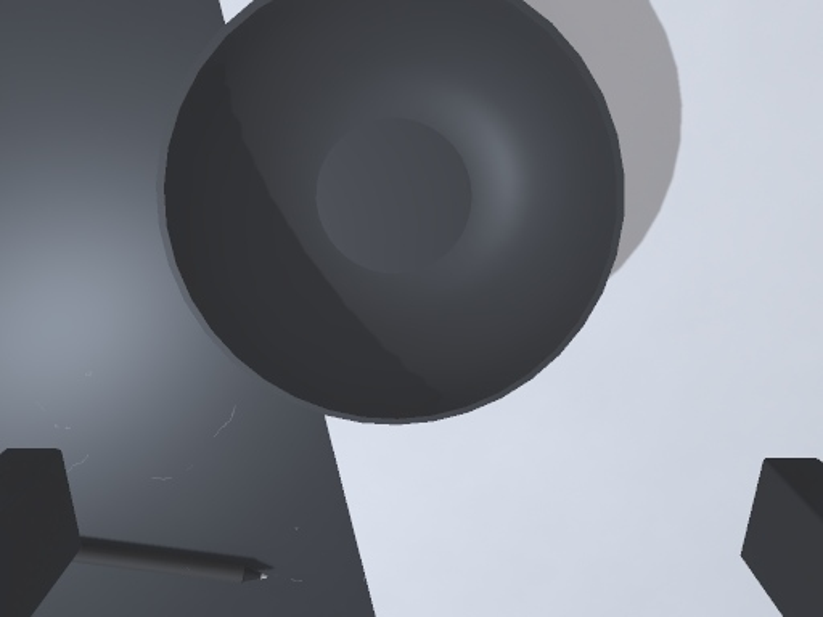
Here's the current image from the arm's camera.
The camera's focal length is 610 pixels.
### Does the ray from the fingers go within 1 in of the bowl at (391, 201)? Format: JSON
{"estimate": true}

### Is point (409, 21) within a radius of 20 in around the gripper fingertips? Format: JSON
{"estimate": true}

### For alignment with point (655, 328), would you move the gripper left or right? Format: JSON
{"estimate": "right"}

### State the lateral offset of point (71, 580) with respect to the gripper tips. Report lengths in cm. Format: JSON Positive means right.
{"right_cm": -20.7}

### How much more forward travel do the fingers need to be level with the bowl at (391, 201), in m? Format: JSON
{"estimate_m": 0.218}

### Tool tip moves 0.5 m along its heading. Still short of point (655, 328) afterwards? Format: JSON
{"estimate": false}

